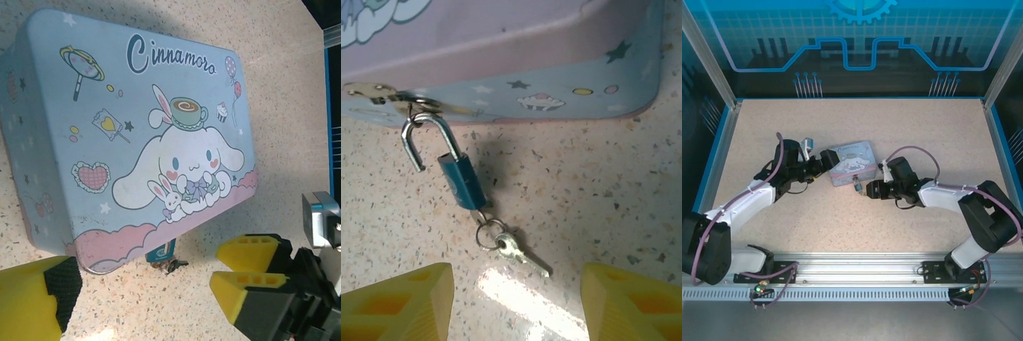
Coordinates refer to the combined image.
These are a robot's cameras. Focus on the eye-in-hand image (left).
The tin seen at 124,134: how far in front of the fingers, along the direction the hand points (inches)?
2.9 in
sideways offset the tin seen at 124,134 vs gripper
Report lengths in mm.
left by 49 mm
